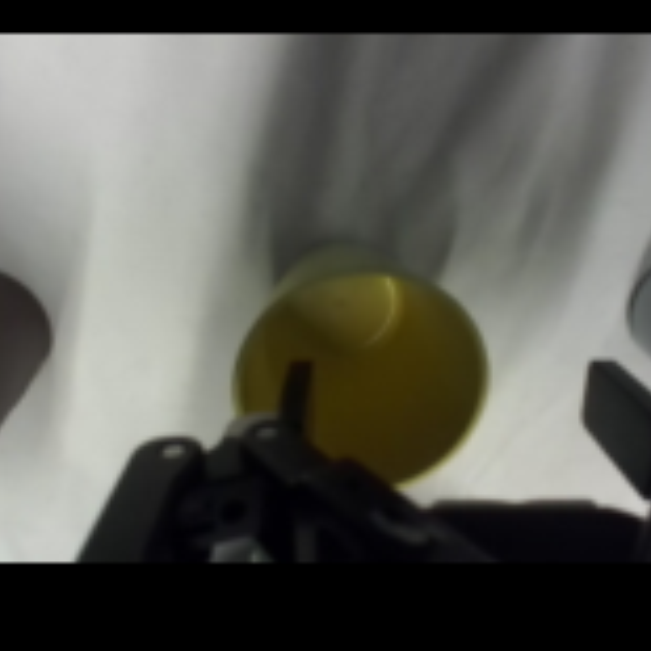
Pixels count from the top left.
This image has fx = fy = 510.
viewer distance to pixel <354, 384> (centimeters): 20.4
depth at pixel <560, 388> (centimeters): 24.7
d(pixel <363, 342>, pixel <447, 279>) (centimeters): 4.7
farther from viewpoint pixel <590, 346> vs pixel <417, 98>: pixel <590, 346>
pixel <363, 342> camera distance (centimeters): 22.5
point-to-point distance pixel <44, 195>–pixel <417, 98> (centimeters): 15.3
distance from camera to pixel <44, 195> (centimeters): 20.8
lens-to-pixel <447, 279> distance (centimeters): 22.5
